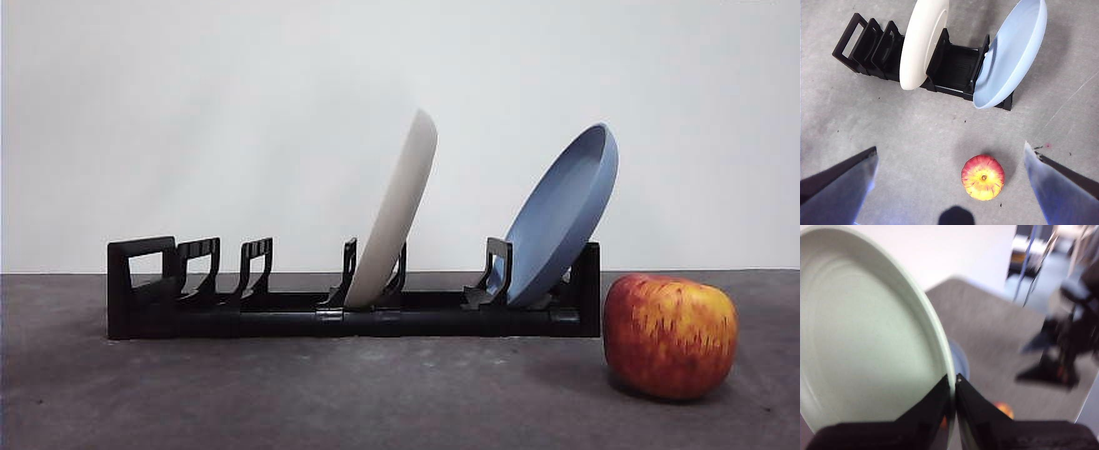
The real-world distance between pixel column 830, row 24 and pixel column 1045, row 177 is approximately 28 in.
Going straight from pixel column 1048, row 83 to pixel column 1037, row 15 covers 7 in.
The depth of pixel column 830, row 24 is 24 in.
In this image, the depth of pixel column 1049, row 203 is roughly 2 in.
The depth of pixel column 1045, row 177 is 4 in.
